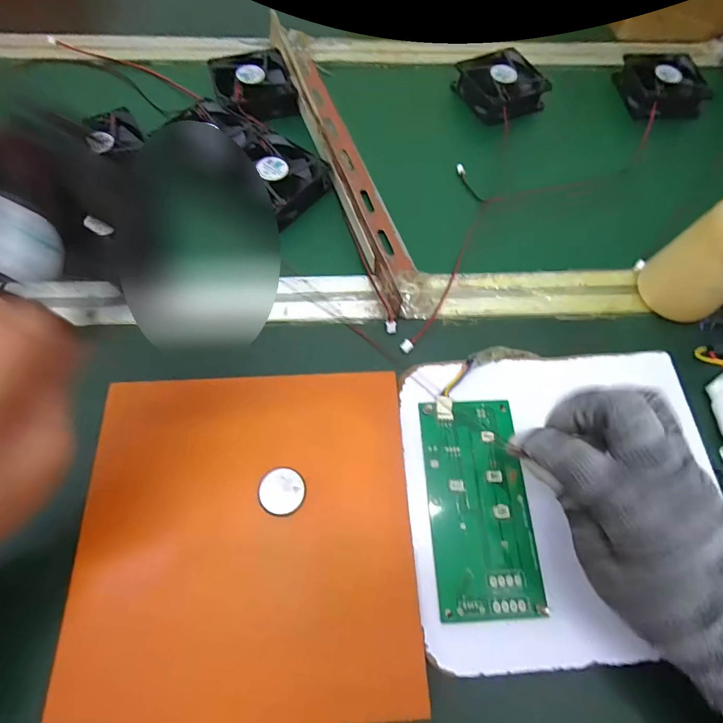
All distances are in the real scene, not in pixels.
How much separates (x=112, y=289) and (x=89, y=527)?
0.153 m

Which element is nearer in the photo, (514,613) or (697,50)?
(514,613)

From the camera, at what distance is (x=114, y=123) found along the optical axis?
401 mm

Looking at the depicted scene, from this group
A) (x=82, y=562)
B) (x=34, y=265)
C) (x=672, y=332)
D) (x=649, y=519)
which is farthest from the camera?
(x=672, y=332)

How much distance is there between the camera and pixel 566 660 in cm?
24.1

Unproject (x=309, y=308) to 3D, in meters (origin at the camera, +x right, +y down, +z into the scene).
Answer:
(-0.043, -0.044, 0.345)

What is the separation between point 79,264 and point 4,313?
3.2cm

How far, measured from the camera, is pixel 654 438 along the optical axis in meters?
0.192

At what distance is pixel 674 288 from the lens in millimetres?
338

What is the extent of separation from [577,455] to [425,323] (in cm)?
16.9

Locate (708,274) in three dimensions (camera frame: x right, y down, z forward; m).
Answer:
(0.263, -0.066, 0.316)

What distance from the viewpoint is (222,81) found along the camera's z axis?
42.8 centimetres

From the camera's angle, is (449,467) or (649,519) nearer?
(649,519)

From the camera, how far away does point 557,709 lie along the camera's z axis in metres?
0.285

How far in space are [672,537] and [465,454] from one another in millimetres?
124

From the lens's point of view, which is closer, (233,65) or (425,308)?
(425,308)

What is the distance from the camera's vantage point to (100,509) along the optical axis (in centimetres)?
25.3

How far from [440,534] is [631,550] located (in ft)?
0.360

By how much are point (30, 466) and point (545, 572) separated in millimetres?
277

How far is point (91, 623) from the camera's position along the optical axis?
237mm

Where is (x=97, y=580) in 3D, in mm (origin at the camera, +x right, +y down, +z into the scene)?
(-154, 128, 244)

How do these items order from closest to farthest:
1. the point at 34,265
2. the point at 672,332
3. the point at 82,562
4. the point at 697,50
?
the point at 34,265
the point at 82,562
the point at 672,332
the point at 697,50

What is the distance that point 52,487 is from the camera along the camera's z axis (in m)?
0.183
